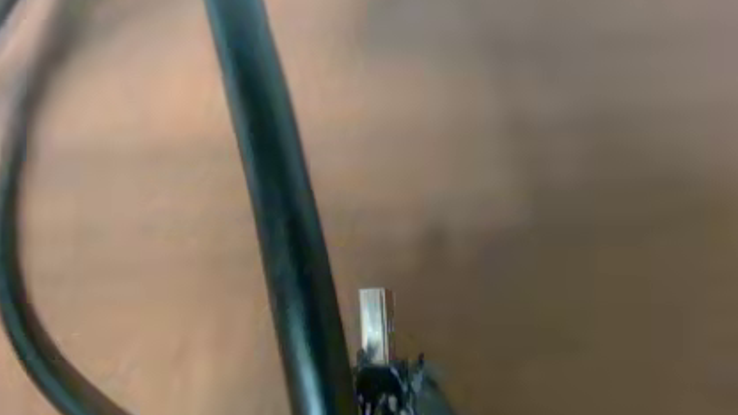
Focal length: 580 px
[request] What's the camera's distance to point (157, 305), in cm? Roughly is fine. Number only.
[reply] 13
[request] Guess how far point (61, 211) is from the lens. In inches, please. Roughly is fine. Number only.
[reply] 6
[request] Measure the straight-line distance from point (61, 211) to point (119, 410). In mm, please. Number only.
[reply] 53
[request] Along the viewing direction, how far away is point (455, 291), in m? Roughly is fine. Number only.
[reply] 0.12
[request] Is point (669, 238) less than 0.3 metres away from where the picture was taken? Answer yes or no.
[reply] Yes.
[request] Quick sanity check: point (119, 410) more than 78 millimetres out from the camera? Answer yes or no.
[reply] Yes.
